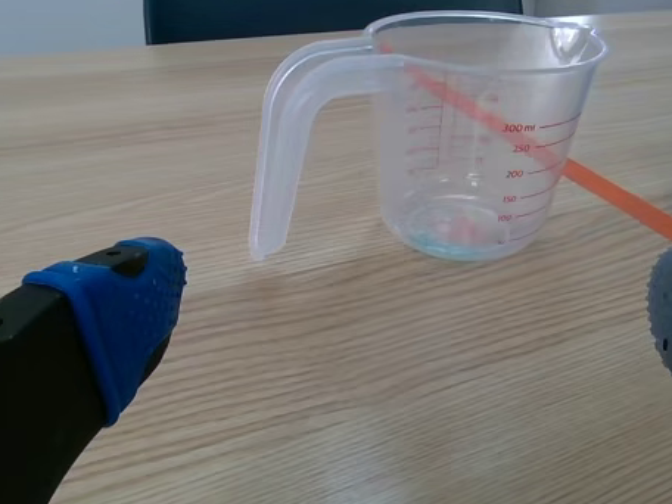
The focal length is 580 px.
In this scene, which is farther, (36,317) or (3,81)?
(3,81)

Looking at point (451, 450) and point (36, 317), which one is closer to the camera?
point (36, 317)

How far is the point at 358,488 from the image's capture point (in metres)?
0.158

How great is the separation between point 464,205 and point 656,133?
23.7 centimetres

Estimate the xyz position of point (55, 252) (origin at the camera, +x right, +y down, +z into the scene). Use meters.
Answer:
(-0.121, 0.000, 0.256)

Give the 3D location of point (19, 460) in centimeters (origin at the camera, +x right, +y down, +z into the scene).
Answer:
(-4.0, 2.6, 7.3)

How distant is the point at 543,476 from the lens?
0.161m

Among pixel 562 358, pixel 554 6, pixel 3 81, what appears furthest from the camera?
pixel 554 6

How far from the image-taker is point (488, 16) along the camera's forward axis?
25.5 centimetres

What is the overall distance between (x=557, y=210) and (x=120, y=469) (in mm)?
234

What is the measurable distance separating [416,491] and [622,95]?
41.4cm

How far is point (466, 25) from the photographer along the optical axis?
256 millimetres

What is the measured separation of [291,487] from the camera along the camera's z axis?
0.519ft

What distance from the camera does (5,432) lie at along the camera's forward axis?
0.070 m

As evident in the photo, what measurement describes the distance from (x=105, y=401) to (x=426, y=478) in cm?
10.0

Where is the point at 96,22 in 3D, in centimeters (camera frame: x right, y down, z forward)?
(-55.5, -53.3, 138.5)

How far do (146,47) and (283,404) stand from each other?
1.500 feet

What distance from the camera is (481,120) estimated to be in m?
0.201

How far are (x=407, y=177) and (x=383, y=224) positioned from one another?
50mm

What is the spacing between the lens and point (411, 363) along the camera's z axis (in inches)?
7.88

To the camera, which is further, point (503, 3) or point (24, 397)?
point (503, 3)

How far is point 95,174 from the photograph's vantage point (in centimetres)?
32.2

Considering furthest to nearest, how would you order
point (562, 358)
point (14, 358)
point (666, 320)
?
point (562, 358) → point (666, 320) → point (14, 358)
